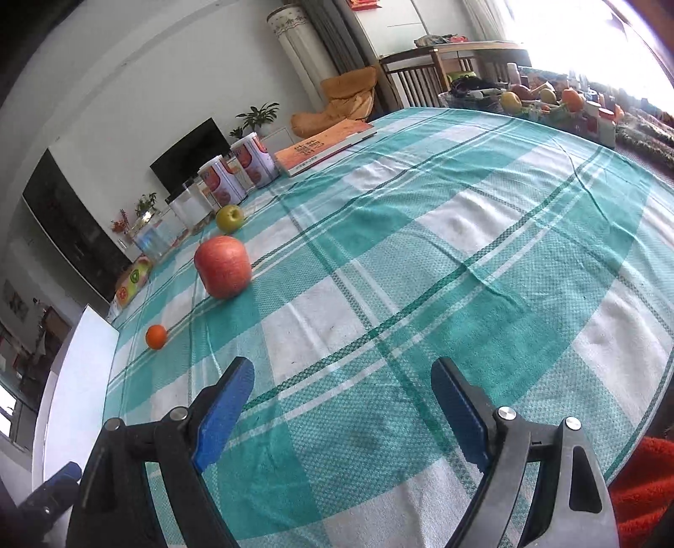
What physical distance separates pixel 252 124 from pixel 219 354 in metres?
2.810

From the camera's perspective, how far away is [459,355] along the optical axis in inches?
5.34

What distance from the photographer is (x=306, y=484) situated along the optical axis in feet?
0.391

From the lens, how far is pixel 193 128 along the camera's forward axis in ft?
6.676

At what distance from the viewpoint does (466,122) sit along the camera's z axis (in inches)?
14.21

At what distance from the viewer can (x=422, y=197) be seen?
0.831ft

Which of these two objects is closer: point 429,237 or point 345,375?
point 345,375

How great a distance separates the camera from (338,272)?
22.9 cm

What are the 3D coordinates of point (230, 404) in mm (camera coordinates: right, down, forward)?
(-42, 43, 86)

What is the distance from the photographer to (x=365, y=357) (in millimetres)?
164

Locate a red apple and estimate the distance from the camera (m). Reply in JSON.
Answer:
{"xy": [222, 267], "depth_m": 0.237}

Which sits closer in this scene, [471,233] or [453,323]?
[453,323]

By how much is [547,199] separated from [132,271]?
78.1cm

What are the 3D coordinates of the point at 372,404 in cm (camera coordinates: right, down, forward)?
(1.8, 6.6, 13.9)

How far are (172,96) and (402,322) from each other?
316.7 cm

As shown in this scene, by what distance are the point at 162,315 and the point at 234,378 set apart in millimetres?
345

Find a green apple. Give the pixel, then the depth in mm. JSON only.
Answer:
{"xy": [230, 218], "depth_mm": 390}

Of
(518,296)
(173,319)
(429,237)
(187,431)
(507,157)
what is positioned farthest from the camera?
(173,319)

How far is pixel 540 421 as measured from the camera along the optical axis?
9.0cm

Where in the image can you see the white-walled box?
(80, 371)
